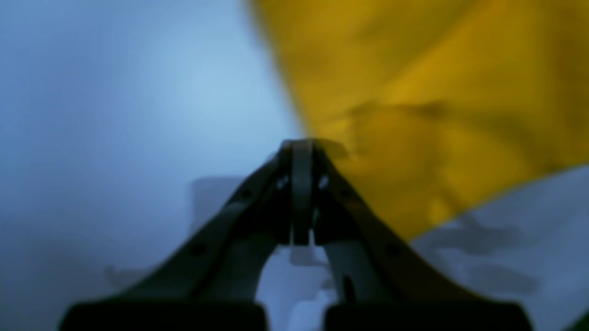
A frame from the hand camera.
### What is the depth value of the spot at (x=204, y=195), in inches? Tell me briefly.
Seen from the camera, the spot at (x=204, y=195) lies at a depth of 6 in.

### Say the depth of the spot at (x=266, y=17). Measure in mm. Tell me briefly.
From the viewpoint of this photo, the spot at (x=266, y=17) is 126 mm away.

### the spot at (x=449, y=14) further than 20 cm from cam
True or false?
False

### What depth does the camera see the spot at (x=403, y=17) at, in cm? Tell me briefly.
Looking through the camera, the spot at (x=403, y=17) is about 13 cm away.

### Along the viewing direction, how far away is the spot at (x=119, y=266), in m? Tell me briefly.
Relative to the camera, the spot at (x=119, y=266) sits at a depth of 0.17 m.

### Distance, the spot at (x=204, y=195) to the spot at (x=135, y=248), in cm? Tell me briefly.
The spot at (x=135, y=248) lies at a distance from the spot at (x=204, y=195) of about 6 cm.

